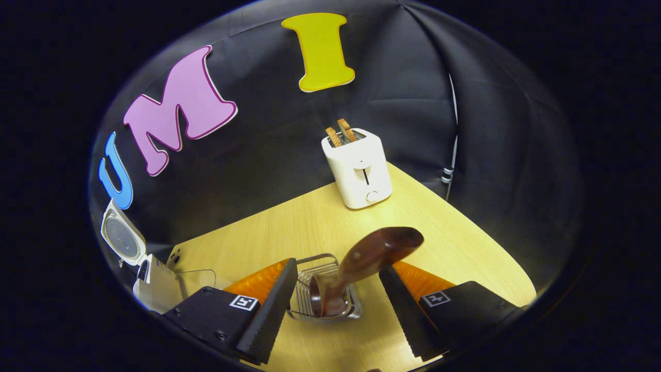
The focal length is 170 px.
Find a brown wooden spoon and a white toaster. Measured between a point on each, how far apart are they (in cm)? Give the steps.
Brown wooden spoon: pixel (391, 243), depth ≈ 7.1 cm
White toaster: pixel (357, 159), depth ≈ 30.9 cm
Gap across the image ≈ 9.8 cm
Depth gap = 30.9 - 7.1 = 23.8 cm
Distance = sqrt(gap across the image^2 + depth gap^2) = sqrt(9.8^2 + 23.8^2) = 25.7 cm
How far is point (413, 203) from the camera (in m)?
0.34
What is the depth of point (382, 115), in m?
0.43
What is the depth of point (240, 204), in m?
0.49
